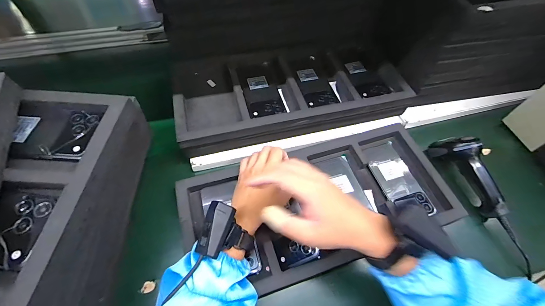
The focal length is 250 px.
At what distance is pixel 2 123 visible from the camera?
11.50 inches

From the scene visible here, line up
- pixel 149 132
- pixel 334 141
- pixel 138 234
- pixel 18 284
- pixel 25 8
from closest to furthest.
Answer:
pixel 18 284, pixel 138 234, pixel 149 132, pixel 334 141, pixel 25 8

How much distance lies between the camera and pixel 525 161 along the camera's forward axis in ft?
1.699

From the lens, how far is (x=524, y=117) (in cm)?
48.4

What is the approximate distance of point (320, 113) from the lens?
486 mm

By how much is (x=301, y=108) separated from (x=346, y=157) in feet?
0.438

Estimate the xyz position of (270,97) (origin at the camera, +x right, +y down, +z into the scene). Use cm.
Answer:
(-0.5, -11.4, 51.3)

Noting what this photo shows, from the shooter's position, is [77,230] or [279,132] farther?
[279,132]

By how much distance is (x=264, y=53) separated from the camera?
0.572 metres

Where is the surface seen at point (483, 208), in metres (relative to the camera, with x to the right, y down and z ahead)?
(0.383, 0.101, 0.453)

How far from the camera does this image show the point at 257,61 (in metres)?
0.574

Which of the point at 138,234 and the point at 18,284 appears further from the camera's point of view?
the point at 138,234

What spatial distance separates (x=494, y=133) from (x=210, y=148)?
62.1cm

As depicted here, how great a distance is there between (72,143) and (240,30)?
1.298 feet

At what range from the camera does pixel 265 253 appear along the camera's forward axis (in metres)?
0.397

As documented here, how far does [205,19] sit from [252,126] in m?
0.261

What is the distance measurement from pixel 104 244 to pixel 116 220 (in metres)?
0.043

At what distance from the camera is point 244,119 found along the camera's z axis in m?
0.471

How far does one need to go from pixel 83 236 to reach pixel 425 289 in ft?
1.259

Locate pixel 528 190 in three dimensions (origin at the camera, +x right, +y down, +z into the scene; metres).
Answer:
(0.546, 0.079, 0.534)

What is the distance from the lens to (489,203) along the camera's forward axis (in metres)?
0.441

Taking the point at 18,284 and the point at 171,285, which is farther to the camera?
the point at 171,285

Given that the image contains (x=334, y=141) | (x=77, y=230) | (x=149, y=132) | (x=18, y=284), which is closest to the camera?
(x=18, y=284)
